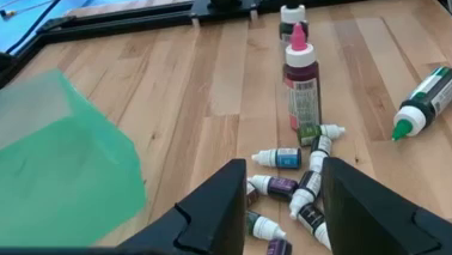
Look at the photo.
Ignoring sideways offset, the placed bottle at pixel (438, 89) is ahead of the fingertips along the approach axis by 28cm.
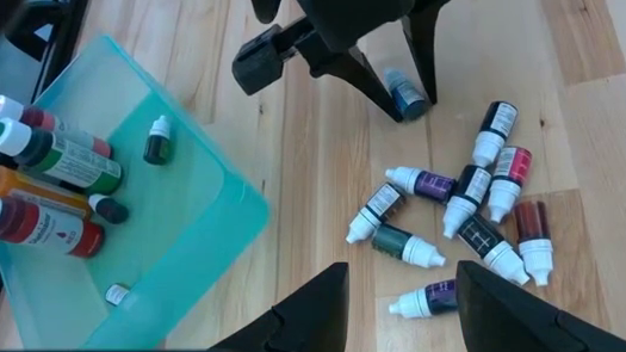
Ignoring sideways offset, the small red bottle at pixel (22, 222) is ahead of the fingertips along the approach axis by 18cm.
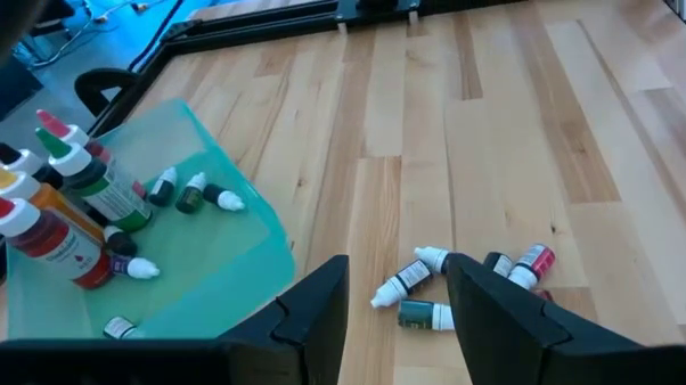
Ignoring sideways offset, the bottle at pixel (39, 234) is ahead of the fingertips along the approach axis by 16cm.
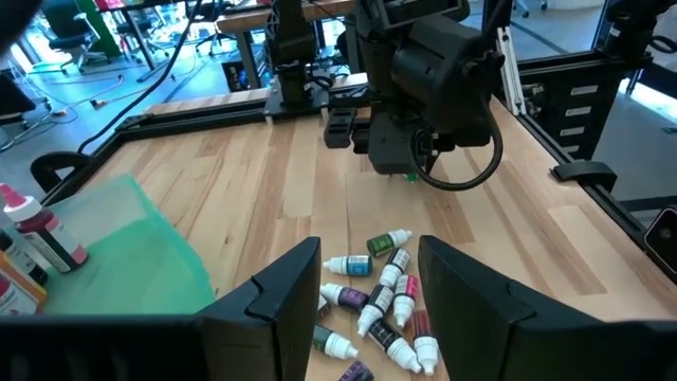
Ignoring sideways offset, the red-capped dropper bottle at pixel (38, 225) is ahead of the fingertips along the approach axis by 23cm.
